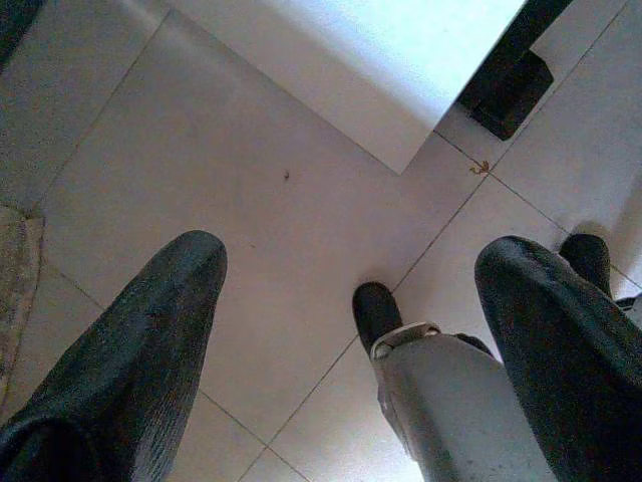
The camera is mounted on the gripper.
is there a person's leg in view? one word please yes
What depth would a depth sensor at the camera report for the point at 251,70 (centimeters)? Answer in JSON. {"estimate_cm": 64.9}
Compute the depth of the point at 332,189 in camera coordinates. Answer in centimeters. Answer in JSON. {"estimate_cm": 63.8}
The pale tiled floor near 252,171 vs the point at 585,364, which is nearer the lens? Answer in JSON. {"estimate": "point at 585,364"}
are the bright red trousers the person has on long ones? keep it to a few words the trousers are pale, not red
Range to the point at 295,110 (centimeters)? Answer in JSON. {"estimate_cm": 64.6}
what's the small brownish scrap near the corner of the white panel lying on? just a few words the tiled floor
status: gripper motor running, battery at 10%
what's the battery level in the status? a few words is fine 10%
